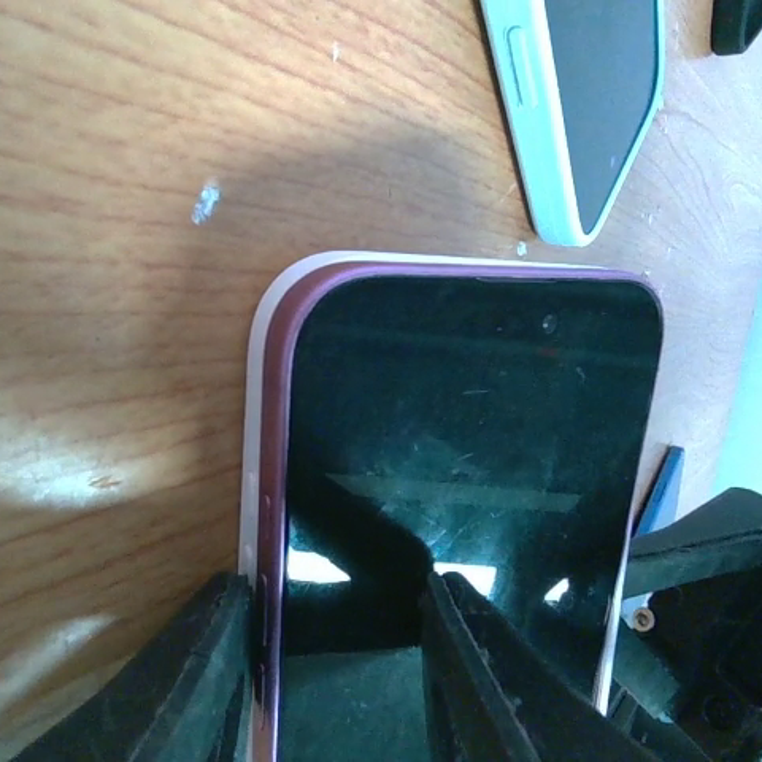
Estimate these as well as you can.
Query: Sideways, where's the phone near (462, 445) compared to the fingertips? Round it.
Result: right by 2 cm
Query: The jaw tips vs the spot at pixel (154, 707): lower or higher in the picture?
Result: higher
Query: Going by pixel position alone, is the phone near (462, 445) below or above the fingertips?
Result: above
